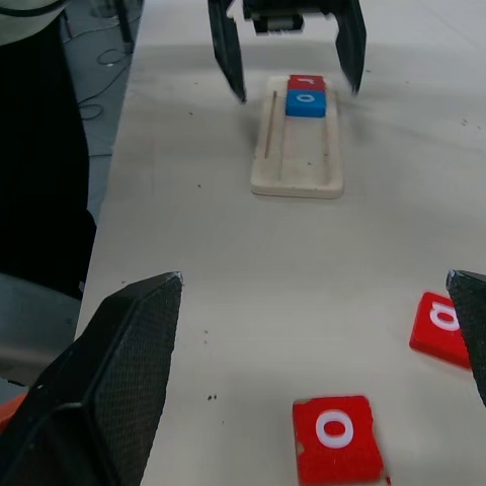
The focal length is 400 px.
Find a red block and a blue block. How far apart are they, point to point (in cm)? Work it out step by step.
Red block: at (337, 451), depth ≈ 14.3 cm
Blue block: at (306, 103), depth ≈ 31.8 cm
Difference across the image ≈ 18.6 cm
Depth difference = 31.8 - 14.3 = 17.5 cm
Straight-line distance = sqrt(difference across the image^2 + depth difference^2) = sqrt(18.6^2 + 17.5^2) = 25.5 cm
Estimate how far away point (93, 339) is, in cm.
6.6
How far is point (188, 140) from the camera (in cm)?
29.4
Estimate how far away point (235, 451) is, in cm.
14.6
